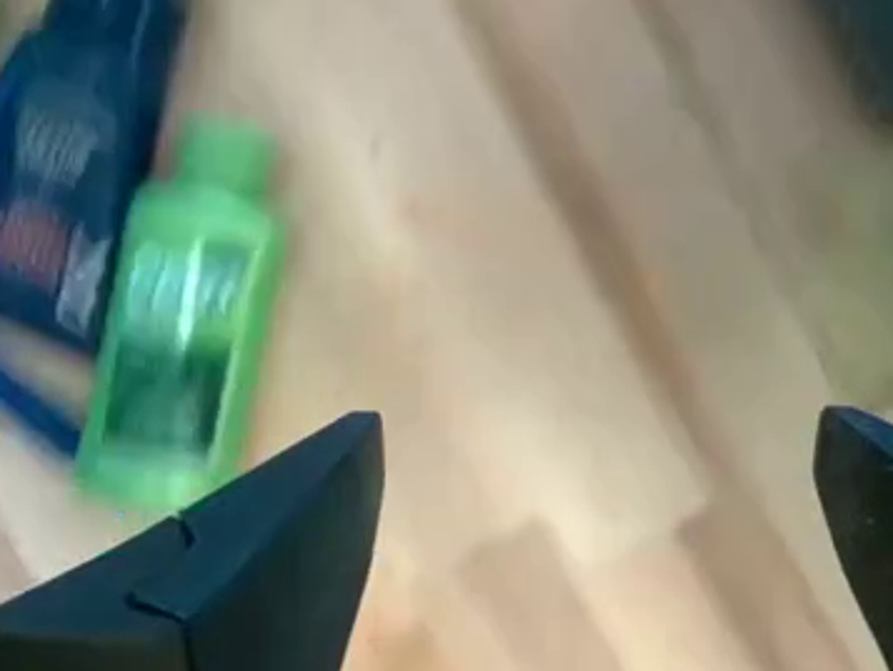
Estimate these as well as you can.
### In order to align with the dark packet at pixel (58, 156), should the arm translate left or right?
left

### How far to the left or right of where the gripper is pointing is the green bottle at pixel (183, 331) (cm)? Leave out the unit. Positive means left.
9.8

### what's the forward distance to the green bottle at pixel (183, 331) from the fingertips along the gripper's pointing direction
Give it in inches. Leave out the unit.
3.5

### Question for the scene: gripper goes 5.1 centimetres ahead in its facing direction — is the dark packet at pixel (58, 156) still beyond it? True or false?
true

